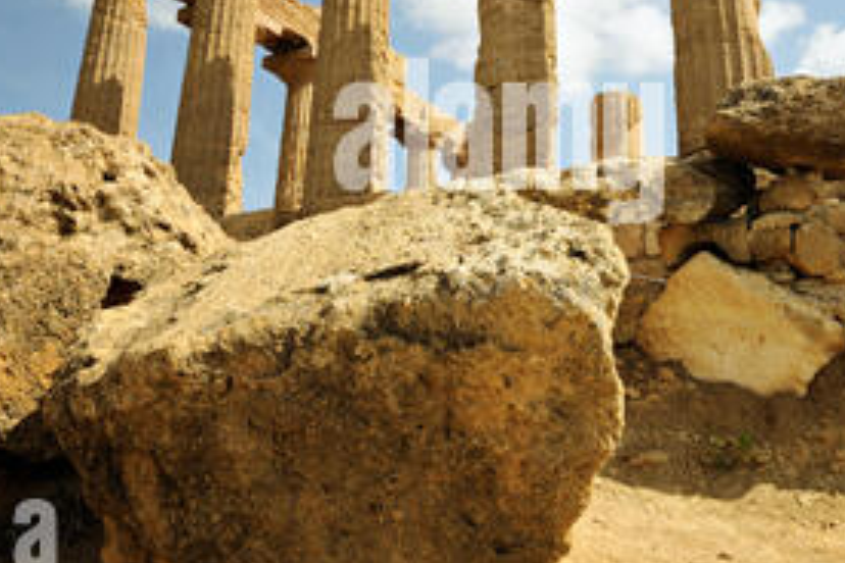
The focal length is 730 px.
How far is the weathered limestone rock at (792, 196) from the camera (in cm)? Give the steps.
Opposite edges: (758, 197), (818, 195)
True size ≈ 38.4 cm
Apparent size = √((818 - 758)² + (197 - 195)²) = 60 px
Depth = focal length · true size / apparent size = 730 · 38.4 / 60 = 467.2 cm
